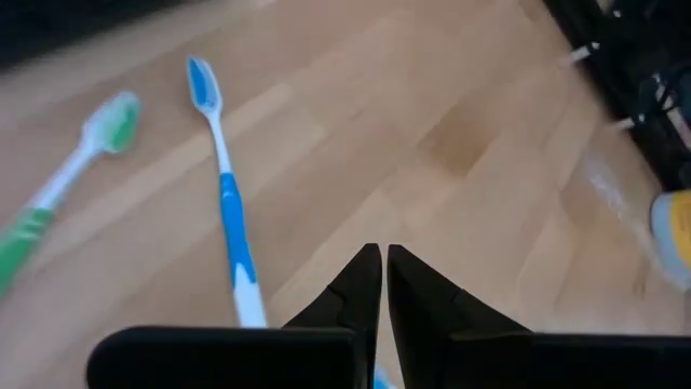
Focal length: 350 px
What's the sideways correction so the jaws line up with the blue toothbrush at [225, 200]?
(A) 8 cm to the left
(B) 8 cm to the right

A

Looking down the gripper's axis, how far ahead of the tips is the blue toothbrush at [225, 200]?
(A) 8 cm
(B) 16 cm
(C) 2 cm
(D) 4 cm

A

